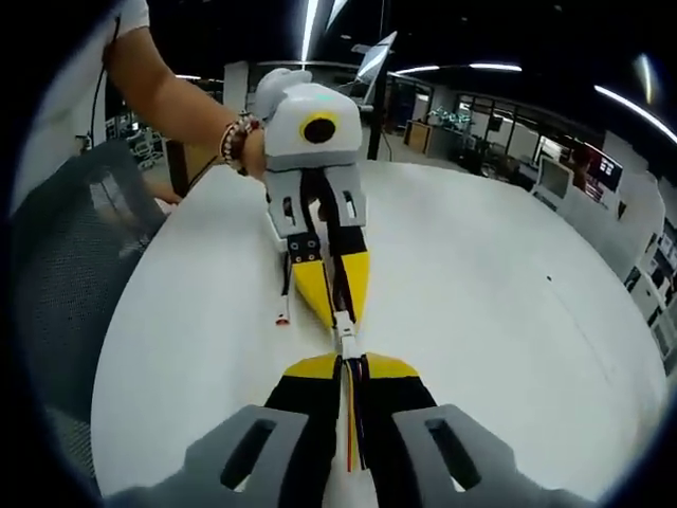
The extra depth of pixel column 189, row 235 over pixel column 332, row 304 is 0.08 metres.
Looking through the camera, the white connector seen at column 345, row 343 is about 0.13 metres away.
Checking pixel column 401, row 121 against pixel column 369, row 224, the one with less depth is pixel column 369, row 224.
